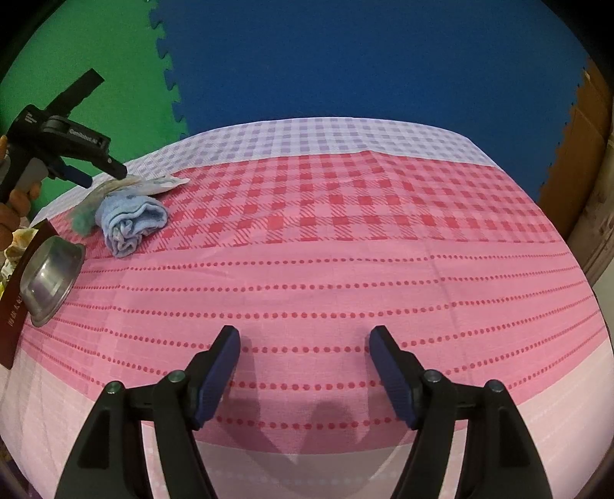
Depth estimate for point (202,92), please. Use inches. 12.5 inches
please estimate depth for point (318,329)
Use inches. 5.0 inches
Depth of point (194,126) from the viewer? Use inches. 14.5 inches
